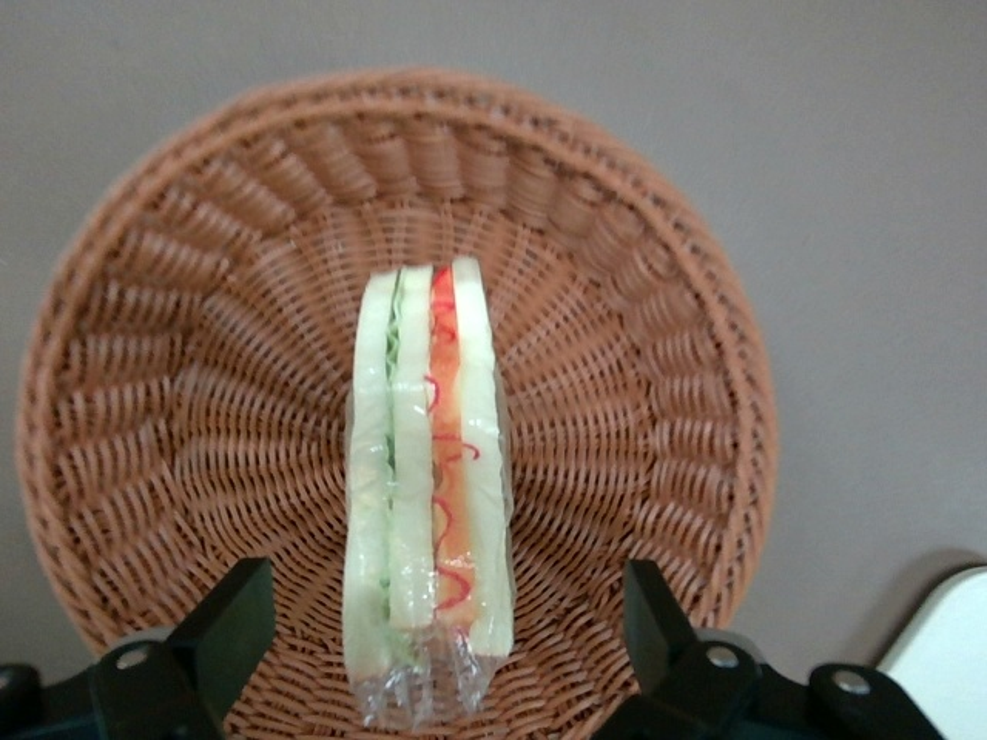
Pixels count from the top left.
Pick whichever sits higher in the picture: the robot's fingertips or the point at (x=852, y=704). The robot's fingertips
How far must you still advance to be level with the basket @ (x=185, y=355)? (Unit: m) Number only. 0.113
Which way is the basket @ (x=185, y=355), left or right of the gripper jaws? left
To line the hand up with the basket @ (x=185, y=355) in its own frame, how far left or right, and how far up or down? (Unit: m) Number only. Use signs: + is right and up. -0.127, 0.045
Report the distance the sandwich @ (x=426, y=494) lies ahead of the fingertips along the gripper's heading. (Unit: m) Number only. 0.014
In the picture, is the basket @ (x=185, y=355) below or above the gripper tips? Above
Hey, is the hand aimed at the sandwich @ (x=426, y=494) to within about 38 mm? Yes
